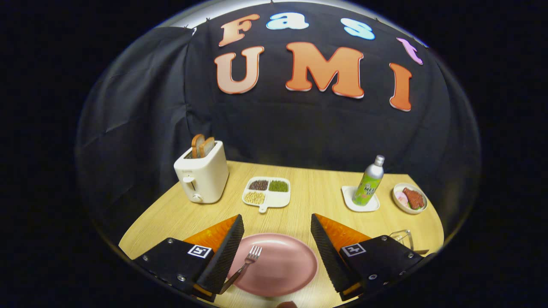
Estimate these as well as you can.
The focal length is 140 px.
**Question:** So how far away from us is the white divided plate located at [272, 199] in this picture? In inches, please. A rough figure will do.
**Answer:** 17

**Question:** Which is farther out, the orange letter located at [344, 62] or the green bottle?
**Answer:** orange letter

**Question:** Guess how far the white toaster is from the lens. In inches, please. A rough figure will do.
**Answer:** 14

